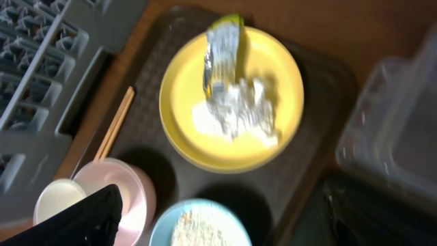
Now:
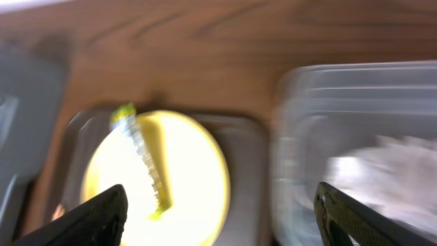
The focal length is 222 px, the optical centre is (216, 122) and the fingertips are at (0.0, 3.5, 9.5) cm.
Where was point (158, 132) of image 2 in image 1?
[249, 47]
